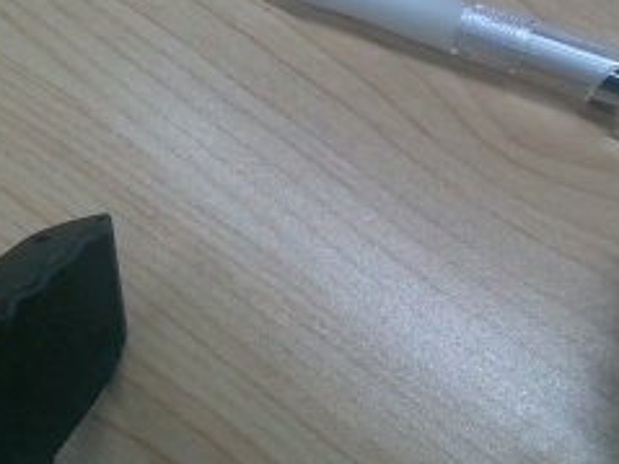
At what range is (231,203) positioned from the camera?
0.356ft

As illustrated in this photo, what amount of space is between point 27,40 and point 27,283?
85 mm

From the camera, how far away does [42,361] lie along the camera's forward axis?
0.224ft

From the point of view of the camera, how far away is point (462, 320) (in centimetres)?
9.7

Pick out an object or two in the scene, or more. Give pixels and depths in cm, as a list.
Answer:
- pen (576, 68): 10.7 cm

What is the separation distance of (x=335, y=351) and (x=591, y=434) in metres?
0.043

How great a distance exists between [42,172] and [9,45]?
0.118 feet

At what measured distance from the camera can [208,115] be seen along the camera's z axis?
0.117m

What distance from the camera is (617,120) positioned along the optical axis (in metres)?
0.108

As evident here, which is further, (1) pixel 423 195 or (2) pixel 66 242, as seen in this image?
(1) pixel 423 195

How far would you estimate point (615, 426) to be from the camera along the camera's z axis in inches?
3.49

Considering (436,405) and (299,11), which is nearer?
(436,405)

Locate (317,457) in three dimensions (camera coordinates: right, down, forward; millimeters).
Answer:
(1, 35, 90)

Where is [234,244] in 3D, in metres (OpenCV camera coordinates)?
(-0.014, 0.002, 0.105)

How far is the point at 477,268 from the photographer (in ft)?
0.330

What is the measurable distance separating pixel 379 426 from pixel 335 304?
0.070 ft

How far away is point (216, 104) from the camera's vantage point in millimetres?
118

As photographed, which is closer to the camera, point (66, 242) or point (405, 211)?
point (66, 242)
